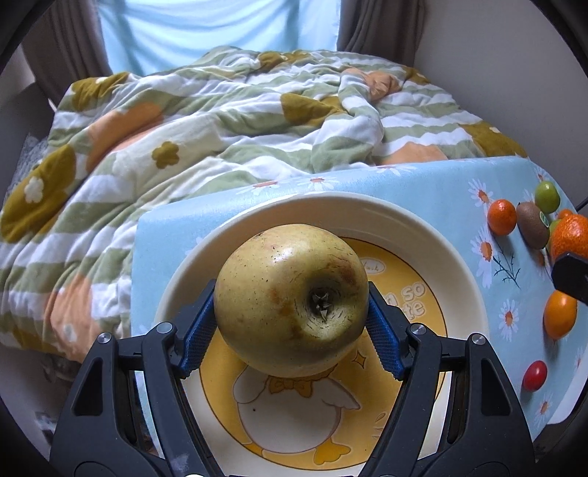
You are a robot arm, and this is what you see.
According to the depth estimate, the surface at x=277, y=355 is 0.071m from the camera.
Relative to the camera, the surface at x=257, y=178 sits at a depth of 0.389m.
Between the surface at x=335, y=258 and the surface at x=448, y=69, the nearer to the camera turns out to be the surface at x=335, y=258.
